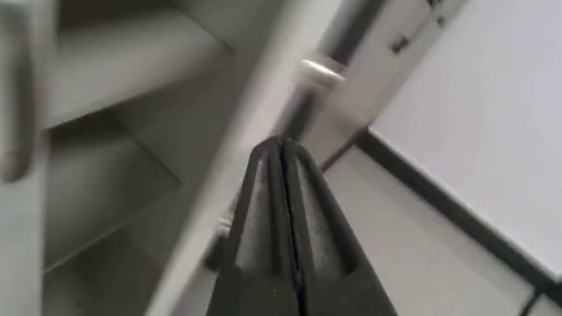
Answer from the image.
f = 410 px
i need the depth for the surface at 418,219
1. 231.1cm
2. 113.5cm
2.
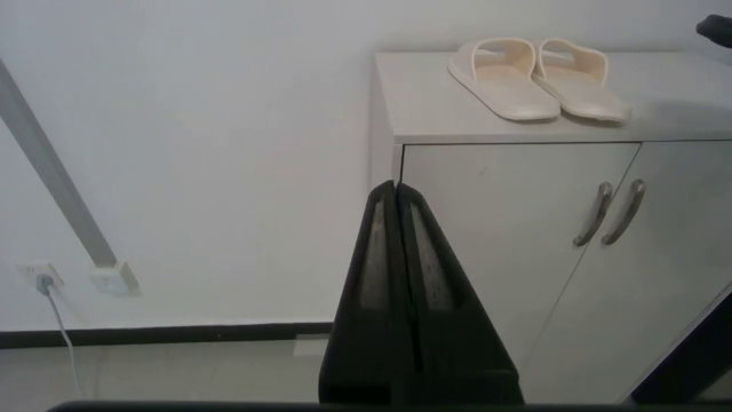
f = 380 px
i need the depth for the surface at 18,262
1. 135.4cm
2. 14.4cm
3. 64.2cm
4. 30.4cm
3.
